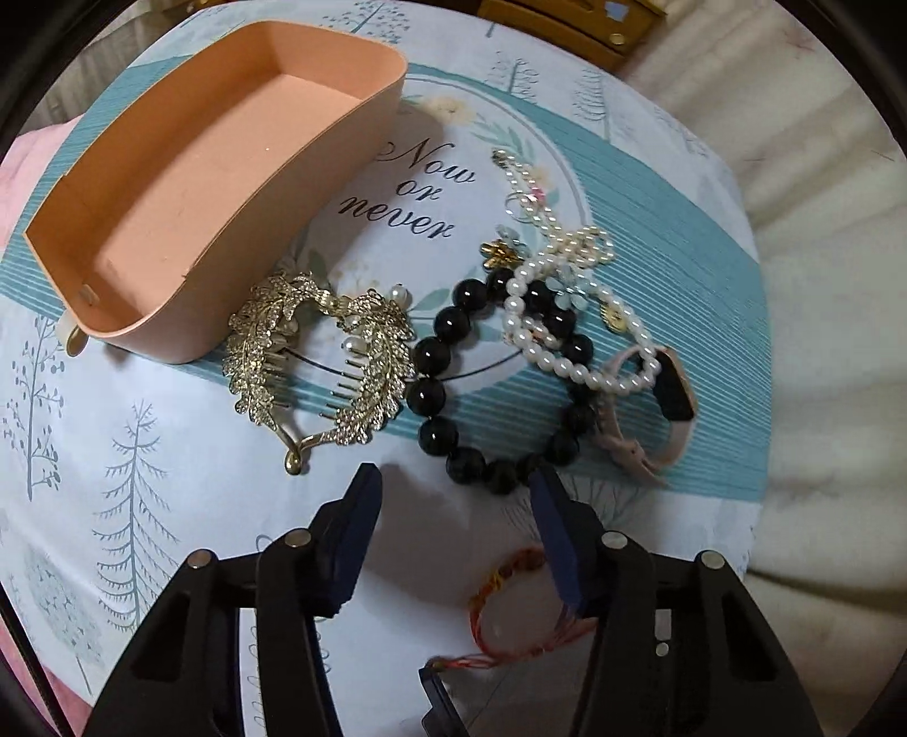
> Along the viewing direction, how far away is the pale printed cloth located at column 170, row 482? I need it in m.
Looks like 0.107 m.
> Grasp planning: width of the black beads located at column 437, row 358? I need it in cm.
About 1.5 cm, judging by the image.
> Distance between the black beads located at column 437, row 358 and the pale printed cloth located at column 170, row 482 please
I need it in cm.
Estimated: 12.7 cm.
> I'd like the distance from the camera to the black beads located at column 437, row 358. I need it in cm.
Around 13.6 cm.
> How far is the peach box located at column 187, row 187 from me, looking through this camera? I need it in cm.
Maybe 11.7 cm.
